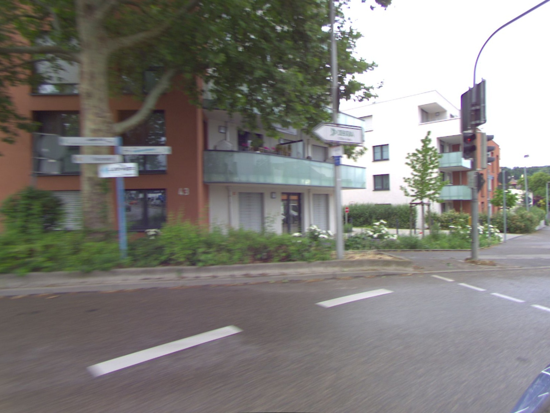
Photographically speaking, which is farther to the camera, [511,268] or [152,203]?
[152,203]

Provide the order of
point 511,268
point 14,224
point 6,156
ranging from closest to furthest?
point 14,224, point 511,268, point 6,156

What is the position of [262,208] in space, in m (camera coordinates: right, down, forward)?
(-0.66, 0.09, 17.73)

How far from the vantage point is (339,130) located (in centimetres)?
730

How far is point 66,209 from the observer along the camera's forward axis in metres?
6.68

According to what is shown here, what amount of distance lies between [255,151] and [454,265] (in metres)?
9.29

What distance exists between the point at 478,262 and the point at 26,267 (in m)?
9.35

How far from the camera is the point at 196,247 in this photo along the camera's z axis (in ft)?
22.6

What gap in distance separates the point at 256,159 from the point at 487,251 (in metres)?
8.93

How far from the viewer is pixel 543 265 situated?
7771mm

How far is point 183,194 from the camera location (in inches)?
503

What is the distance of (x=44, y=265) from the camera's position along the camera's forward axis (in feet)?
19.5

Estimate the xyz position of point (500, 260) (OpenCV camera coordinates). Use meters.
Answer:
(5.54, 1.28, 8.34)

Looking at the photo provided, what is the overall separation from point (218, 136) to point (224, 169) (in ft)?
8.00

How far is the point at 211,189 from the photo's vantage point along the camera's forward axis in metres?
15.2

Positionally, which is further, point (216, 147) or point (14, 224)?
point (216, 147)

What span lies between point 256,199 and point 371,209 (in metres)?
17.2

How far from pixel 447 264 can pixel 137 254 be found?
22.5 feet

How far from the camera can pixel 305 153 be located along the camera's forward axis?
66.1 ft

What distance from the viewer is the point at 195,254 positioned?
6737 millimetres

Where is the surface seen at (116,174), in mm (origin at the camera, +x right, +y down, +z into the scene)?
(-5878, -1129, 12675)

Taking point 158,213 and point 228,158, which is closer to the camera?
point 228,158

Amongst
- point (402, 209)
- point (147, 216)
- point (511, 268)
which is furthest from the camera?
point (402, 209)
